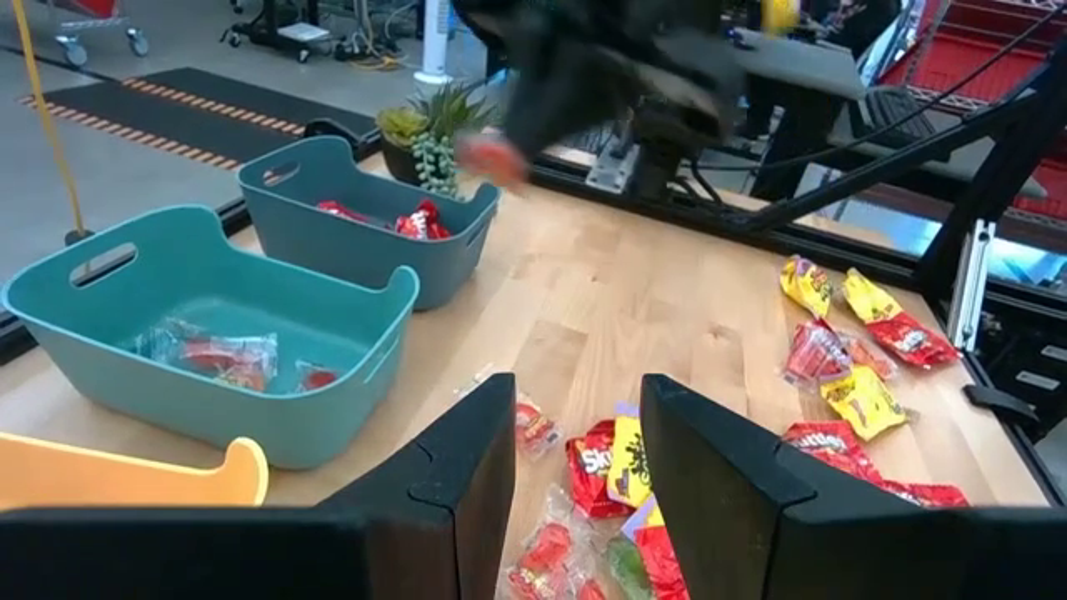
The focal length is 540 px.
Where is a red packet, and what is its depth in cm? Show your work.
Location: (587, 449)
Endpoints: (587, 432), (605, 517)
Size in the image = sqrt((605 - 587)**2 + (517 - 432)**2) = 87 px
Real size ~ 5.5 cm
Distance from the camera = focal length * real size / size in the image = 540 * 5.5 / 87 = 34.1 cm
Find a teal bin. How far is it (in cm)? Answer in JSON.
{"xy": [187, 277], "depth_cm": 39.9}
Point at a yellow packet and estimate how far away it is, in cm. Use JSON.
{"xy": [857, 397], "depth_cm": 44.8}
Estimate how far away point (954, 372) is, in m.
0.535
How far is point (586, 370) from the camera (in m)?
0.440
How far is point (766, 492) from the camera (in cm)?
6.2
